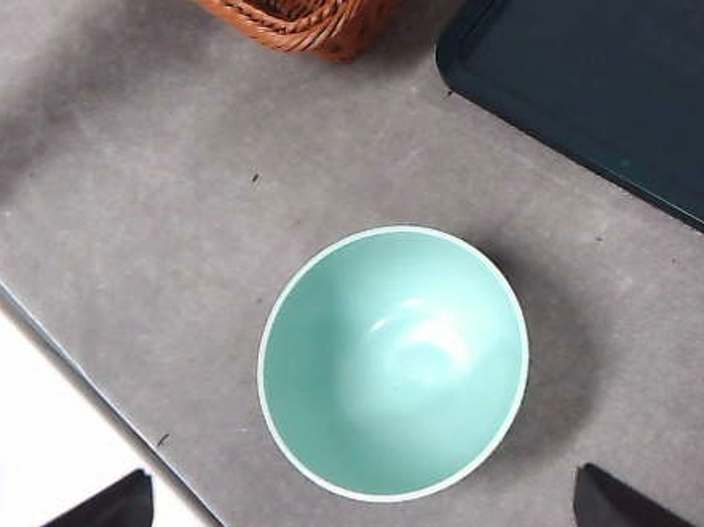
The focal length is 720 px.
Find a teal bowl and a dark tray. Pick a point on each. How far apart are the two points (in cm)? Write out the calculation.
Teal bowl: pixel (393, 361), depth ≈ 35.7 cm
Dark tray: pixel (671, 80), depth ≈ 35.3 cm
Gap in the image plane ≈ 19.3 cm
Depth gap = 35.7 − 35.3 = 0.4 cm
Distance = √(gap in the image plane² + depth gap²) = √(19.3² + 0.4²) = 19.3 cm
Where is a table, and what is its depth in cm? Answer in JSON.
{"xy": [80, 142], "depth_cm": 47.5}
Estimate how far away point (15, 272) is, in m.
0.46
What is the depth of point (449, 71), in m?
0.40
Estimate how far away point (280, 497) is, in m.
0.36
